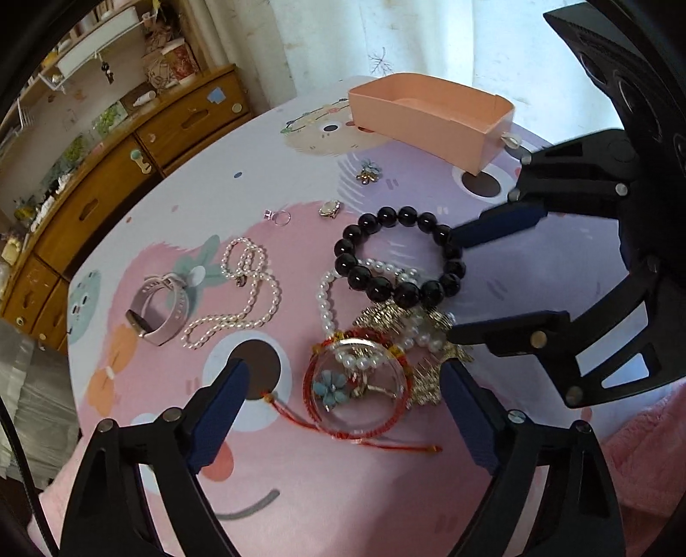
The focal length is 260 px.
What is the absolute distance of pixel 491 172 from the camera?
0.21 metres

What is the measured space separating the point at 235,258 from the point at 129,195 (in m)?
0.69

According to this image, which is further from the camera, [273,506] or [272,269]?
[272,269]

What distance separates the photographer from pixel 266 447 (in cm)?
13.5

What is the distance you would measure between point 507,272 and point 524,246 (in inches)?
1.34

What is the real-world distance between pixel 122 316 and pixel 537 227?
40.0 centimetres

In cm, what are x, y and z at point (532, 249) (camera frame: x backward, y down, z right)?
(-16.8, -3.3, 15.1)

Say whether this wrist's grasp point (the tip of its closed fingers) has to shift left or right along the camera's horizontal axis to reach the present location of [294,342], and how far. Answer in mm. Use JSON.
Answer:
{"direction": "left", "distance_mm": 30}

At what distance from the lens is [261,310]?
179 mm

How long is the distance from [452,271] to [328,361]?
0.10 m

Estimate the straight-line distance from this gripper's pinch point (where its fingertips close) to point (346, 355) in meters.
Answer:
0.02

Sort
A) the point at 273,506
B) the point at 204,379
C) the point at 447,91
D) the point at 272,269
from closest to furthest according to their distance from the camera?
the point at 273,506 → the point at 204,379 → the point at 272,269 → the point at 447,91

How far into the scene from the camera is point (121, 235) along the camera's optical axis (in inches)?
10.64

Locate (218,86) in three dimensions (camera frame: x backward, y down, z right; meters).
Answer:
(-0.520, -0.578, -0.351)

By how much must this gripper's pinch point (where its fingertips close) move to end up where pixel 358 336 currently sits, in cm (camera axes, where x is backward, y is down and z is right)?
(-1.5, -0.9, 0.9)

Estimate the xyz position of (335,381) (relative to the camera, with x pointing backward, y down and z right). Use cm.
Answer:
(-14.4, 5.1, -0.4)

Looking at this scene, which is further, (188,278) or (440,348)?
(188,278)

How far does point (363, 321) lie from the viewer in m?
0.16

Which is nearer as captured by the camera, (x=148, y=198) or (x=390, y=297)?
(x=390, y=297)

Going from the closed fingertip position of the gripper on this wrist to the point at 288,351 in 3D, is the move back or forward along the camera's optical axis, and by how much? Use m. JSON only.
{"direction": "forward", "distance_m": 0.031}

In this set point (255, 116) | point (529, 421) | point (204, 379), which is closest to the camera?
point (529, 421)

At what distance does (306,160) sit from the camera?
25.7 centimetres

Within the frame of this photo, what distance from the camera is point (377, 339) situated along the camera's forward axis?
0.14 meters

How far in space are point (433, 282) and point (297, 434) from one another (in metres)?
0.12

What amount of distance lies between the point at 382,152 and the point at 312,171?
75 mm

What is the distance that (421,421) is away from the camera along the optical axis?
130 millimetres

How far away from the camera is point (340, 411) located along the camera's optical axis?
0.14m
